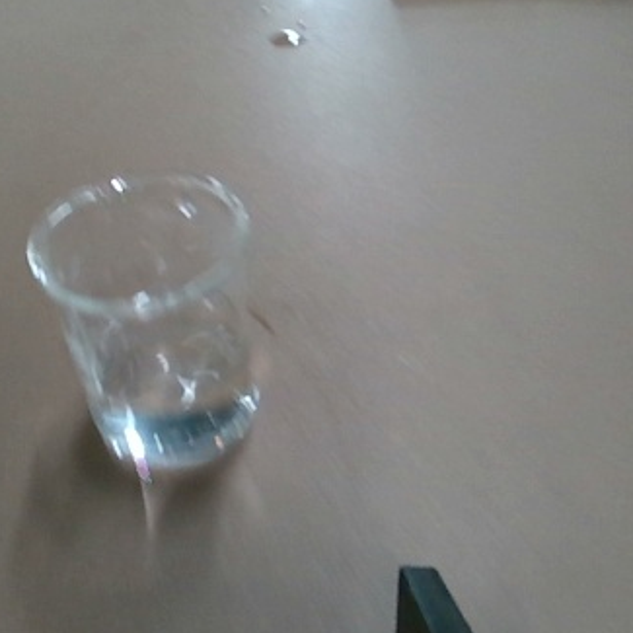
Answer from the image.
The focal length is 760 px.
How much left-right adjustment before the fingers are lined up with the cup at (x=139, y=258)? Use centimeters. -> left: 1.9
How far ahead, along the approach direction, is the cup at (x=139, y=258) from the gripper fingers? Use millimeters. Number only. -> 93
